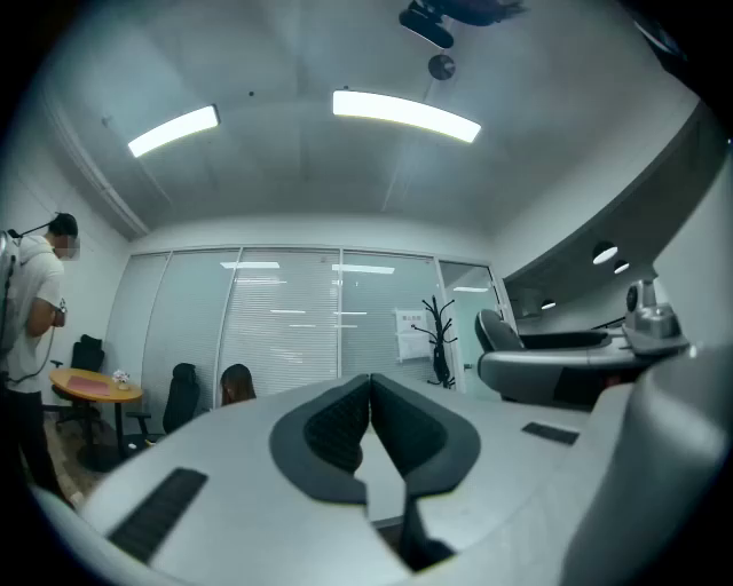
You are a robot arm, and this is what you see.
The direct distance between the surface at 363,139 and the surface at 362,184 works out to 0.59 meters.
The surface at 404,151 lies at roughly 1.72 meters from the camera.
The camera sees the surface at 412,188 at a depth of 2.17 meters.
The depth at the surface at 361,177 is 2.08 meters.
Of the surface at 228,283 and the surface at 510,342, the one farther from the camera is the surface at 228,283.
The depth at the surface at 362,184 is 2.10 meters.
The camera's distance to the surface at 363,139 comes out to 1.61 meters.
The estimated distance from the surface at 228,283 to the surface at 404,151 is 2.42 meters.
